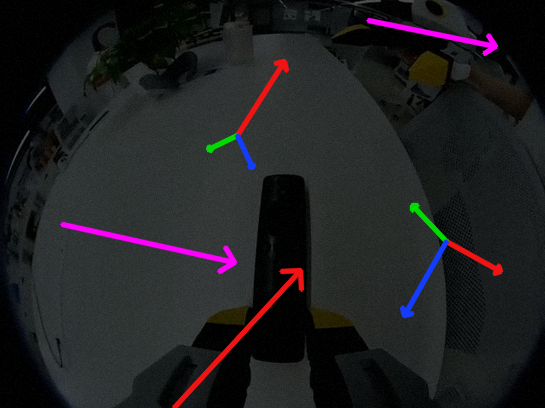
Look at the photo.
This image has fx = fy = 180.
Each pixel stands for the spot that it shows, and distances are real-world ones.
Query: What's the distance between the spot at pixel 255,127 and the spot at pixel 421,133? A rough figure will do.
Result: 24 centimeters
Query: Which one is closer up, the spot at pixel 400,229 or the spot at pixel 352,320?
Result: The spot at pixel 352,320
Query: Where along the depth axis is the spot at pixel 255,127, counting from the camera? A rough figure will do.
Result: 21 centimeters
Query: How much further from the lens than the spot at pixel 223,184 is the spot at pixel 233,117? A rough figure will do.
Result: 5 centimeters
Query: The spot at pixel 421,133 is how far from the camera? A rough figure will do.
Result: 18 centimeters
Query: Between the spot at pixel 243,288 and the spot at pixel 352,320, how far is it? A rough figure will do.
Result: 9 centimeters
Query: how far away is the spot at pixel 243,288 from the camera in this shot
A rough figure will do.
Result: 13 centimeters
